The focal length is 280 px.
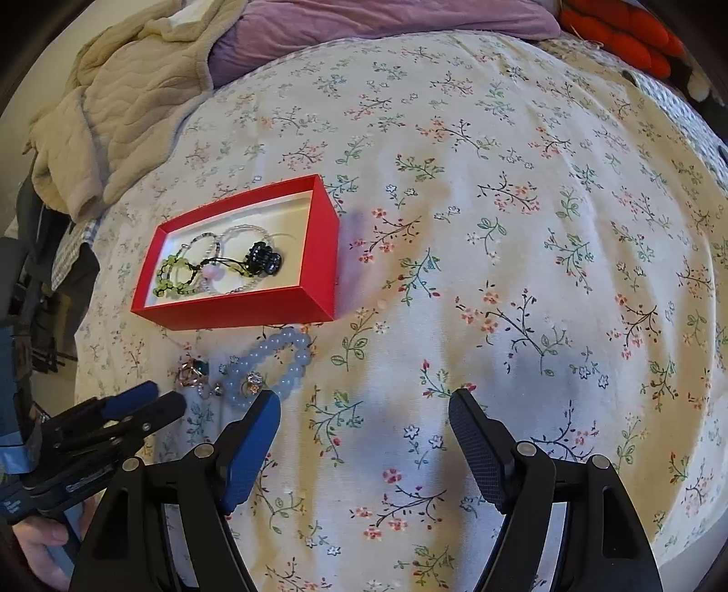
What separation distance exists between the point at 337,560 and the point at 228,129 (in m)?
0.507

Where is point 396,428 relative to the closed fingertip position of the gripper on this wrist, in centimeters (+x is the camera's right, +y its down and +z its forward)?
(1.8, 3.1, 3.6)

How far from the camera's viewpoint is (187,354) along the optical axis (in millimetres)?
221

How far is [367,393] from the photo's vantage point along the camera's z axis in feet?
0.580

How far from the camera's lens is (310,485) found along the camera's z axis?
16.0 centimetres

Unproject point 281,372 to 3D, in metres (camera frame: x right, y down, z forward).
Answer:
(-0.062, 0.039, 0.199)

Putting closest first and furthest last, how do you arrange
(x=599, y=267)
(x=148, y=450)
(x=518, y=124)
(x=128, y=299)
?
(x=599, y=267)
(x=148, y=450)
(x=518, y=124)
(x=128, y=299)

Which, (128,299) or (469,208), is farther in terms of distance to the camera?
(128,299)

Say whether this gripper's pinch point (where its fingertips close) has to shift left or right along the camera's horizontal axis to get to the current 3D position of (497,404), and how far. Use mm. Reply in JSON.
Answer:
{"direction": "right", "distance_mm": 80}

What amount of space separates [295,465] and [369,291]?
5.25 inches

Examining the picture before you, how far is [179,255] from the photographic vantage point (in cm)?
21.3

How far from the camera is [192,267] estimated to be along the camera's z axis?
0.194 metres

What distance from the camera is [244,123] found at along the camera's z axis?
0.980 feet

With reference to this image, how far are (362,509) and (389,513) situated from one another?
0.058 ft

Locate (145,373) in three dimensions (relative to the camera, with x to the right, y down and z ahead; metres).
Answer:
(-0.234, 0.056, 0.227)

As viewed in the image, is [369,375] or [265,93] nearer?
[369,375]

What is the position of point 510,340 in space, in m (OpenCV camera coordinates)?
(0.093, 0.013, 0.163)

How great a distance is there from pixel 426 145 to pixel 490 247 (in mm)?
132

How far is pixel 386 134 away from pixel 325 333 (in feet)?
0.708

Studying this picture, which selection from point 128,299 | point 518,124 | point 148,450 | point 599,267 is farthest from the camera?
point 128,299

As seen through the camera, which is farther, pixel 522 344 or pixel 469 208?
pixel 469 208

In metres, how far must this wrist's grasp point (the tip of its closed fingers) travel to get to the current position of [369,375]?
0.051

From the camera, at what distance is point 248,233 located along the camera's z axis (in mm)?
201

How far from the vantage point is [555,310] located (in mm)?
161

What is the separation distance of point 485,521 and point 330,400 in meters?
0.131

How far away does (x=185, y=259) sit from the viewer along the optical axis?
201 millimetres

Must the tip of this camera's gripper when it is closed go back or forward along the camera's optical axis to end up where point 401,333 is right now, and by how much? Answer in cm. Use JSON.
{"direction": "forward", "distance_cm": 5.3}
